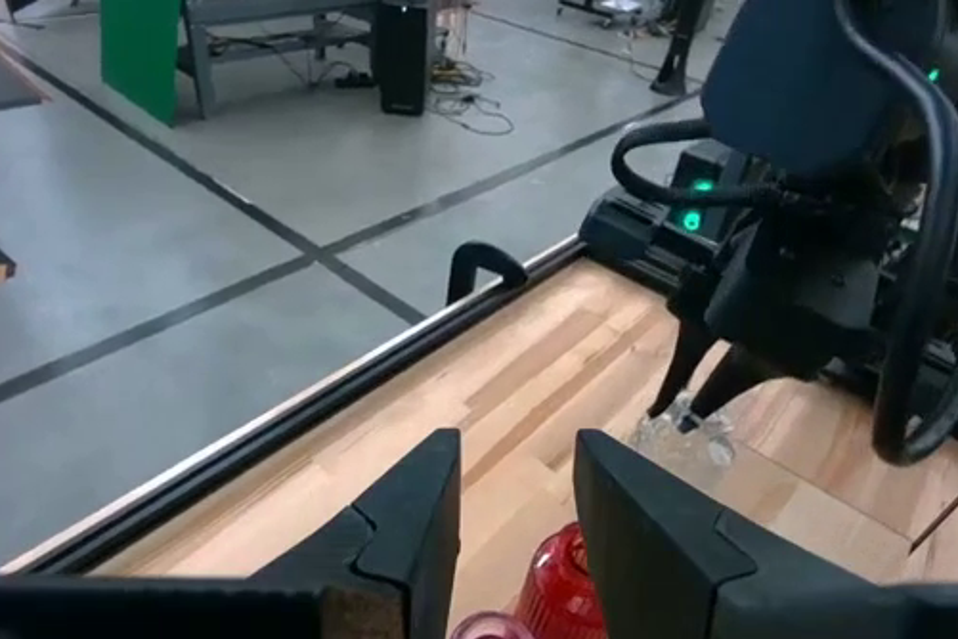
**Question:** Should the hand be moved left or right to match up with the ribbed red vase?
**Answer:** right

**Question:** How far does the hand need to go straight ahead to be even with the ribbed red vase? No need to be exact.
**Answer:** 128 mm

**Question:** What vertical jog, in the gripper's frame, puts the fingertips in line with the ribbed red vase? No need to be exact.
**Answer:** 149 mm down

